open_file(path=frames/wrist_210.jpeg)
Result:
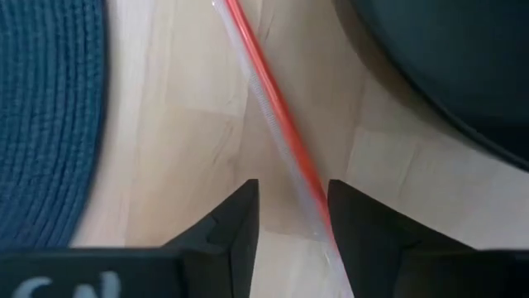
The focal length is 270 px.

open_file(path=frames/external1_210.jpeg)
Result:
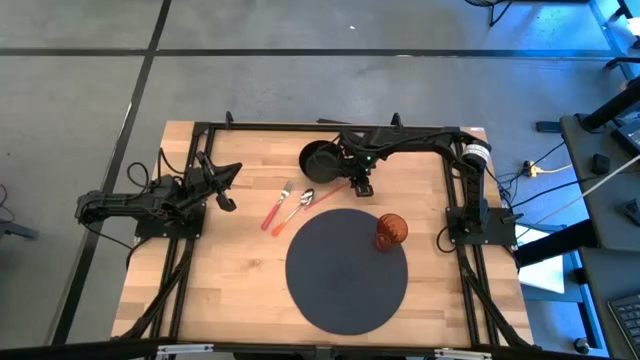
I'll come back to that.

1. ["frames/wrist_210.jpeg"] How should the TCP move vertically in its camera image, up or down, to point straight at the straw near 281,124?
I'd say up.
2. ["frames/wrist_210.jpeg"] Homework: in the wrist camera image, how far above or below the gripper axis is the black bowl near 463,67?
Estimate: 5 cm up.
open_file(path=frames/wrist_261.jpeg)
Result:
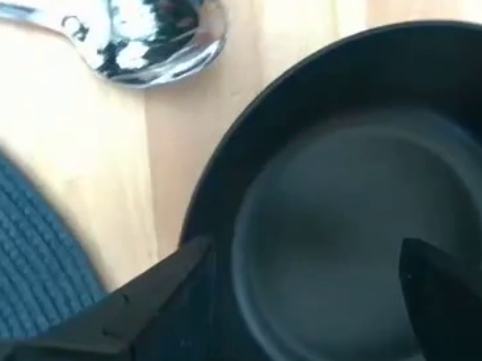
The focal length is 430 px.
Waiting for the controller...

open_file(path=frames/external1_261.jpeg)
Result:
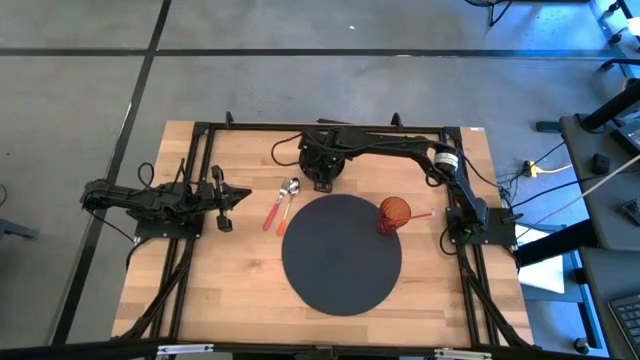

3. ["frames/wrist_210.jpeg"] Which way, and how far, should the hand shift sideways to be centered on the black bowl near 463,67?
That's 8 cm to the right.
